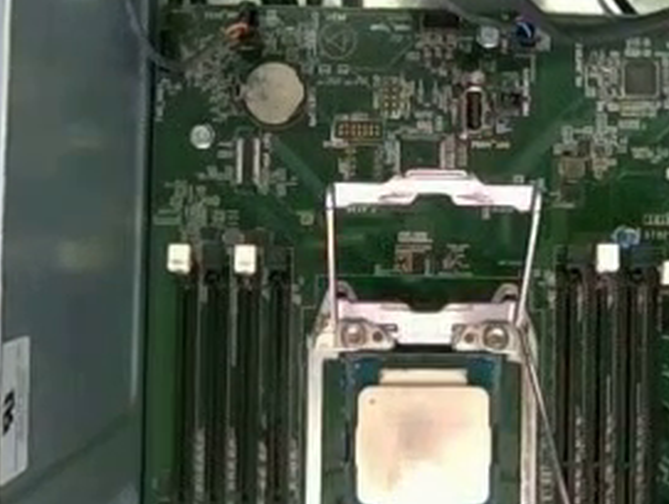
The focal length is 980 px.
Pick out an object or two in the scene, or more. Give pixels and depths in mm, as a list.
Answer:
- hinged metal load plate [428, 233]: 325 mm

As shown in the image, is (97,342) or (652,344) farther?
(652,344)

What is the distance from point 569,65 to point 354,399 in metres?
0.132

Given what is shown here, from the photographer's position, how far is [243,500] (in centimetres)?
32.5

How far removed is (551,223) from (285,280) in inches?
3.55

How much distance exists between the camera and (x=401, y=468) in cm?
31.8

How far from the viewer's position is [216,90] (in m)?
0.327

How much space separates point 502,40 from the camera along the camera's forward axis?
323mm

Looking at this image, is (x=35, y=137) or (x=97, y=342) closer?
(x=35, y=137)

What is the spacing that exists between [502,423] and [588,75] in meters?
0.120

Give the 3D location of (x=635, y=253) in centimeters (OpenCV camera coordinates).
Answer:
(9.5, 0.0, 30.5)

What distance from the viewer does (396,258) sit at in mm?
325

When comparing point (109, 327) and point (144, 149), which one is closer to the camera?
point (109, 327)

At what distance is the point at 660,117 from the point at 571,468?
12.0 cm

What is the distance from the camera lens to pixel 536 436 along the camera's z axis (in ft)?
1.056

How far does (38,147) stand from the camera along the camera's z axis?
0.223 meters

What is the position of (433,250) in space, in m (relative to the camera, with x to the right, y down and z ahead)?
(0.033, -0.001, 0.324)

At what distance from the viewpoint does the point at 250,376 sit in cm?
32.4
